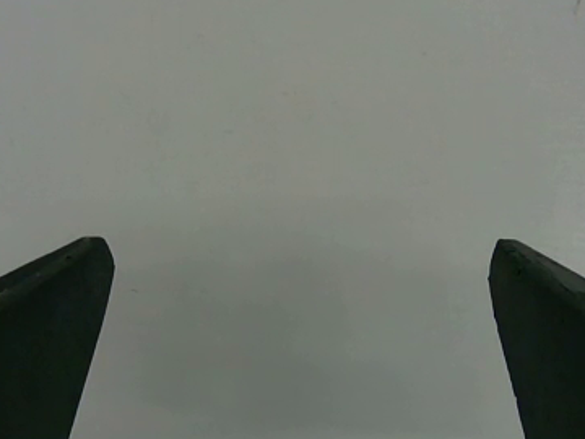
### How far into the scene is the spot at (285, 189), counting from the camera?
31.4 cm.

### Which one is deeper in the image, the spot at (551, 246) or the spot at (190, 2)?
The spot at (190, 2).

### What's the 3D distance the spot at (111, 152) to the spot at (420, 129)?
16.6 cm.

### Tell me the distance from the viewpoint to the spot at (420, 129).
29.4 cm.

